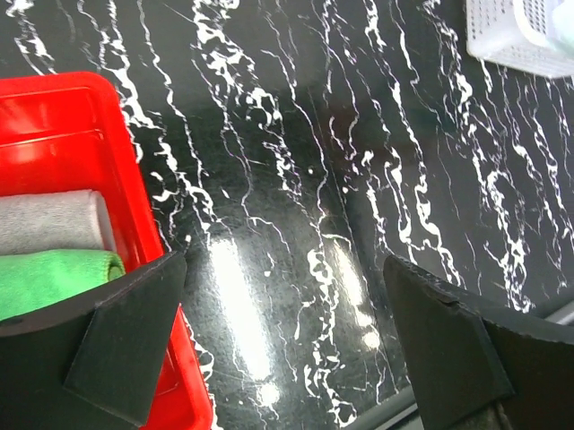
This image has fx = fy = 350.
Work out how far the spot at <517, 257> is from the spot at <65, 209>. Use m.
0.58
Work out how far the spot at <178, 59> is from the spot at <533, 39>. Use m.
0.43
Work out how far the spot at <446, 159> is from the spot at <352, 15>. Use m.
0.23
Which is nearer to us in this shot, the spot at <500, 283> or the spot at <533, 39>?
spot at <533, 39>
